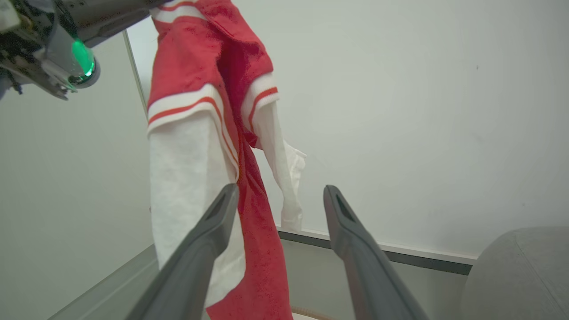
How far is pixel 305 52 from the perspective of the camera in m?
0.613

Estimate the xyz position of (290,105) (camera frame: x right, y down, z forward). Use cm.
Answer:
(2.0, -23.1, 69.5)

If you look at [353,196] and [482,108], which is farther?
[353,196]

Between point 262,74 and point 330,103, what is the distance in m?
0.543

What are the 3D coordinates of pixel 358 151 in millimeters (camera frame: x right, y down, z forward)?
(227, -80, 657)

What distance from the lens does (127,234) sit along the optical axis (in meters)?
0.765

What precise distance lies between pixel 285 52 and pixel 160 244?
65.3 cm

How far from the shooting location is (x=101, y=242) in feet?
2.255

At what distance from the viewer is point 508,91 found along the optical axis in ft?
1.501

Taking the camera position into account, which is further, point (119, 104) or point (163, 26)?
point (119, 104)

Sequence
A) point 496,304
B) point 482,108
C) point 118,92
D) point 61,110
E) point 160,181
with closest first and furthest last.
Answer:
point 160,181, point 496,304, point 482,108, point 61,110, point 118,92

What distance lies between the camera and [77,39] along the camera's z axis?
0.164 meters

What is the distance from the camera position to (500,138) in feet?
1.627

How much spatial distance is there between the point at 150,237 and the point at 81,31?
837 millimetres

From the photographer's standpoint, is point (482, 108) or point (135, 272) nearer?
point (482, 108)

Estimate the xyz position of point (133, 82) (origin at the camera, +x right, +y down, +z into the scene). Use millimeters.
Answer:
(-542, -341, 764)

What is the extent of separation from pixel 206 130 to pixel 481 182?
705 mm

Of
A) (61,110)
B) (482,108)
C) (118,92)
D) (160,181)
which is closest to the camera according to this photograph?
(160,181)

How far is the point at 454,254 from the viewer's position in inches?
25.42

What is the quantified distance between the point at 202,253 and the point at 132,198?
875mm

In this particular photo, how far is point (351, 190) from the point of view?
716 mm

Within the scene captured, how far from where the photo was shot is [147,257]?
0.839 m

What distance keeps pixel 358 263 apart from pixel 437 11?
643 mm
